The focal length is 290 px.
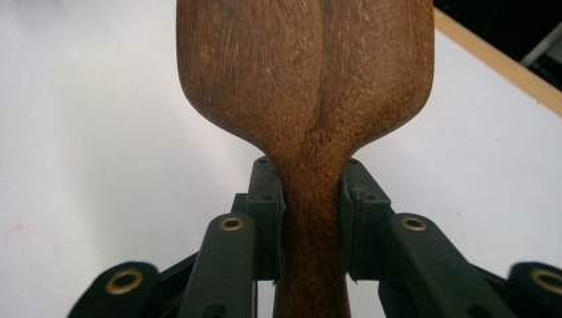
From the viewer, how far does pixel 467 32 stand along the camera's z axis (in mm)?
434

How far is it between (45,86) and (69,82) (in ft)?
0.055

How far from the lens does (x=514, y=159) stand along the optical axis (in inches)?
10.68

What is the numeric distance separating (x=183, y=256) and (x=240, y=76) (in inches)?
5.60

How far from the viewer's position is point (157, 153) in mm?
215

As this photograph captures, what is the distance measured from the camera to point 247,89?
72mm

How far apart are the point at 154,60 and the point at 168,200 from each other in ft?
0.486

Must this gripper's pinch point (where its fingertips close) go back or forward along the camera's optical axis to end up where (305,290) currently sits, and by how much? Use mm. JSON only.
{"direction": "back", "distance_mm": 38}

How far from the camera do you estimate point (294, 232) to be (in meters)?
0.076

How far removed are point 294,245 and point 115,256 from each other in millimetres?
144

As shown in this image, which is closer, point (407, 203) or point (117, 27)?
point (407, 203)

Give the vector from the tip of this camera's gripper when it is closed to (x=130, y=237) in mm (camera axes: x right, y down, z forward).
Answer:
(-102, 43, 67)

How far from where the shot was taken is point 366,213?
2.70 inches

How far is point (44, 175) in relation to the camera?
0.192 m

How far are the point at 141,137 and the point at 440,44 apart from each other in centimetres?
37.2

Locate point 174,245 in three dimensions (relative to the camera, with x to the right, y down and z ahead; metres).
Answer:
(-0.067, 0.055, 0.180)

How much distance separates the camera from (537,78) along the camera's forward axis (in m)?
0.392

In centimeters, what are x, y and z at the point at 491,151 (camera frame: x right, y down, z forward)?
(20.1, -0.7, 27.2)

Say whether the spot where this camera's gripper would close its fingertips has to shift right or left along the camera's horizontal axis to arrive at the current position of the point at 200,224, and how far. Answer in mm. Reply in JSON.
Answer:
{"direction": "left", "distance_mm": 61}

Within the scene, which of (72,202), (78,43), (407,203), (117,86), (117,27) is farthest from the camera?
(117,27)

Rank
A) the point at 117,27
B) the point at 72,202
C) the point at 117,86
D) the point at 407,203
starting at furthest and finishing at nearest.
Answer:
the point at 117,27
the point at 117,86
the point at 407,203
the point at 72,202

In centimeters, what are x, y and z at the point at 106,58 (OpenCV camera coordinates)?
(-15.8, -9.1, 26.1)

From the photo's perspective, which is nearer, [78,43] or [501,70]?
[78,43]

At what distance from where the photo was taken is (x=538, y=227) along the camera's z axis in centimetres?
23.1

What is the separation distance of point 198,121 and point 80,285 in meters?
0.136

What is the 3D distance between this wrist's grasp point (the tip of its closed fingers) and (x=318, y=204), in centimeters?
3.8

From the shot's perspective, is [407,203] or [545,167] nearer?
[407,203]
